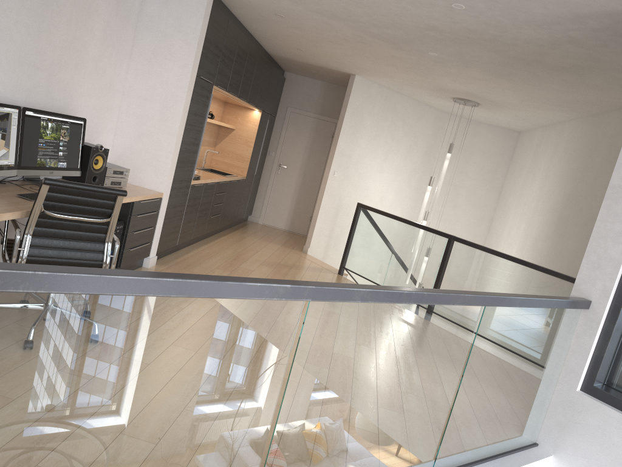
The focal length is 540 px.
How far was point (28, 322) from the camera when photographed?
3.90 ft

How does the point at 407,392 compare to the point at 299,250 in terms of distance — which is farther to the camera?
the point at 299,250

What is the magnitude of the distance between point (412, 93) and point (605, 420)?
19.7 feet

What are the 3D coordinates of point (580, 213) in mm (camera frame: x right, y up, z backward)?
(2855, 209, -5709)

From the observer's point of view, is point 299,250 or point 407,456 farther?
point 299,250

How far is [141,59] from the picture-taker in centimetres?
501

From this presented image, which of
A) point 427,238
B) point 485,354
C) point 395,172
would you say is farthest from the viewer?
point 395,172

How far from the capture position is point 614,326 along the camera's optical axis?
292 cm

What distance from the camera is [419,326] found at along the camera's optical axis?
2.09 m

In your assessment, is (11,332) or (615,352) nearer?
(11,332)

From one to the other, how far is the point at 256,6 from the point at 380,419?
4.39 meters

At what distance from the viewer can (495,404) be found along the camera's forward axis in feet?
8.74

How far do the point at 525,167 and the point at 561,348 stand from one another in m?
5.81

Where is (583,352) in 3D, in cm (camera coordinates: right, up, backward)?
(151, -66, -298)

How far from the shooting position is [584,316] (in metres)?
3.00

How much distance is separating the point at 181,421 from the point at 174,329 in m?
0.29

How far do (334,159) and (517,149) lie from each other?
3.25 metres

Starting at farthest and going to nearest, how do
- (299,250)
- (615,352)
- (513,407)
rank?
1. (299,250)
2. (615,352)
3. (513,407)

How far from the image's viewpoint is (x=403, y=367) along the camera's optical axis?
2101 millimetres

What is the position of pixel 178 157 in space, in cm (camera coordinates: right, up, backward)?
(-129, 74, -527)

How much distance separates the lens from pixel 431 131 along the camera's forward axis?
9.03 metres

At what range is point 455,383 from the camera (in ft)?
7.80

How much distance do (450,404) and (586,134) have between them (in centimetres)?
491
